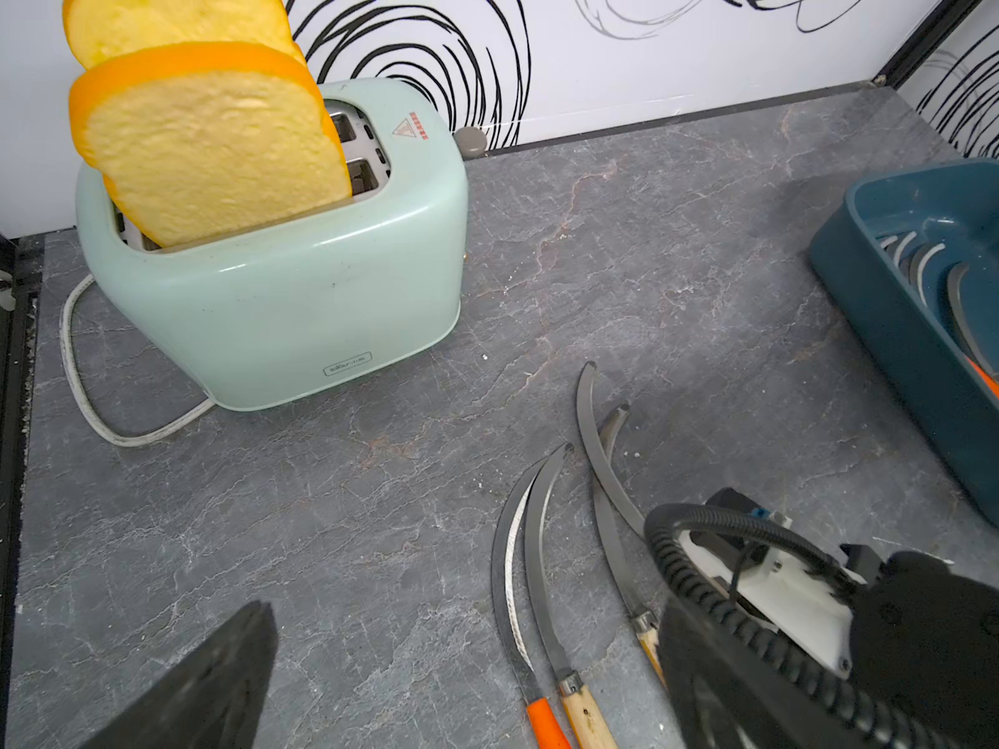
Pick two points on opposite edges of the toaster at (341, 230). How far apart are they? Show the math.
Physical size ≈ 20.6 cm
Edges: (116, 306), (467, 188)
Apparent size = √((467 - 116)² + (306 - 188)²) = 370 px
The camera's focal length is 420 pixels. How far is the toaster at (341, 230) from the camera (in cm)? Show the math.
Distance from the camera = focal length × physical size / apparent size = 420 × 20.6 / 370 = 23.4 cm
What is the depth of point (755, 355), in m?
0.417
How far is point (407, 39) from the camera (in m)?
0.412
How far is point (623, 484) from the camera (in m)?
0.356
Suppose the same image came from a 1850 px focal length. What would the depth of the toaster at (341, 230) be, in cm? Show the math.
Distance from the camera = focal length × physical size / apparent size = 1850 × 20.6 / 370 = 103.0 cm
